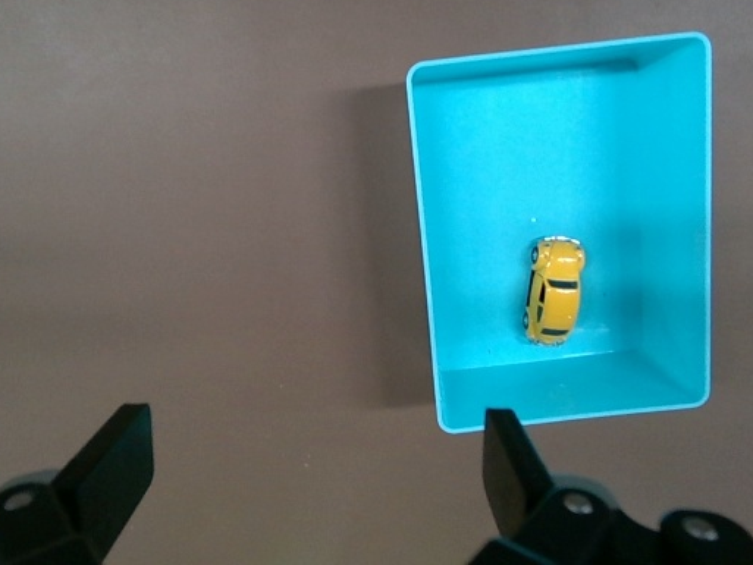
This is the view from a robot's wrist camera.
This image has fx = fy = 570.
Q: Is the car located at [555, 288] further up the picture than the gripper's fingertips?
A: yes
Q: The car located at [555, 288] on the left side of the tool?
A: no
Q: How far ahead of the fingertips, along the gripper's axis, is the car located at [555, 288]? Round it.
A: approx. 38 centimetres
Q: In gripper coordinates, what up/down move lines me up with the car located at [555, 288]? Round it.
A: down 6 centimetres
